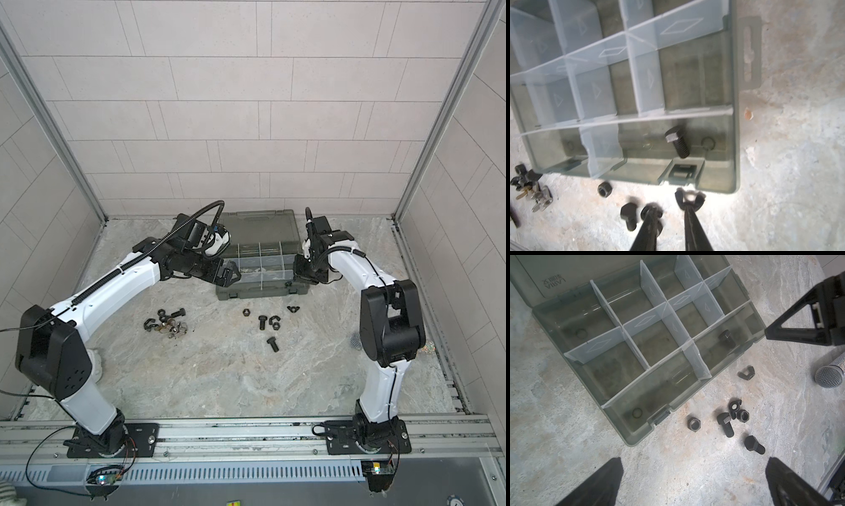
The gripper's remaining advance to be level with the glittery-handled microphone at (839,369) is 26cm.
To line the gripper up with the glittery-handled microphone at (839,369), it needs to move 34cm right.
